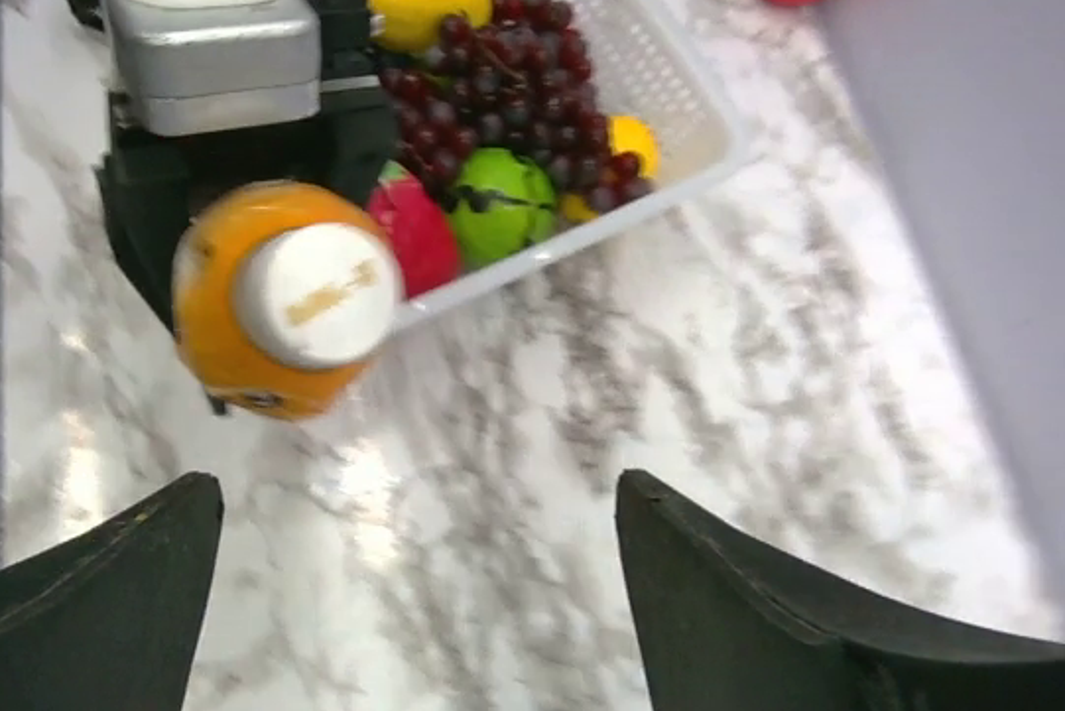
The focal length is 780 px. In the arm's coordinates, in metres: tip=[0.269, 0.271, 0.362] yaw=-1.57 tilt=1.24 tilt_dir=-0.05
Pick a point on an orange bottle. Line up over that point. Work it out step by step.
Orange bottle: pixel (286, 270)
Where the gripper would land: (353, 622)
Offset right in the image: about -0.027 m
Offset up in the image: about 0.045 m
Image right, in the arm's axes = (cos(yaw), sin(yaw)) = (cos(-1.57), sin(-1.57)) = (0.001, -1.000)
Image up, in the arm's axes = (-sin(yaw), cos(yaw)) = (1.000, 0.001)
Move = offset right * image right + offset up * image up = -0.027 * (0.001, -1.000) + 0.045 * (1.000, 0.001) = (0.045, 0.027) m
Goal = tip + move = (0.269, 0.271) + (0.045, 0.027) = (0.314, 0.298) m
Distance to move = sqrt(0.045^2 + 0.027^2) = 0.052 m
Already lined up (within 0.02 m)? 0.052 >= 0.02, so no
